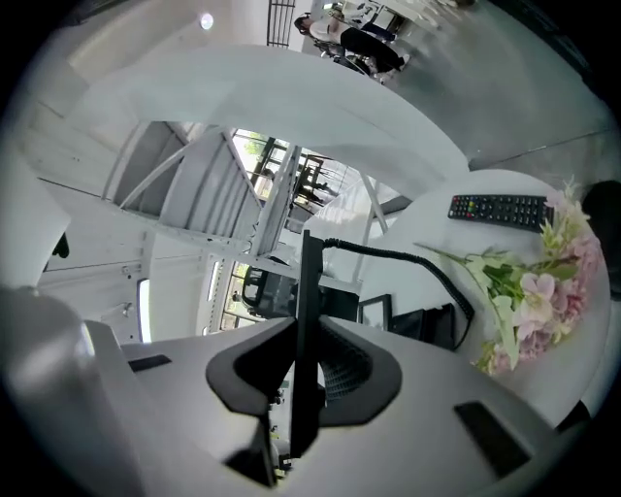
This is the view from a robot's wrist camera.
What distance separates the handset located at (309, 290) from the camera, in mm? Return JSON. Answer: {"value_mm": 108}
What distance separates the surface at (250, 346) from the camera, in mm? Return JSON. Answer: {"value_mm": 61}
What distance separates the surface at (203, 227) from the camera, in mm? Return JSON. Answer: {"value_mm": 806}
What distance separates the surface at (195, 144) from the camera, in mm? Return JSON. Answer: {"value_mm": 438}
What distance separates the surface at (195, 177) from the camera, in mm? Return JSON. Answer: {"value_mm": 550}
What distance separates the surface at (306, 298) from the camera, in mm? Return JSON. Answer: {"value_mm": 105}
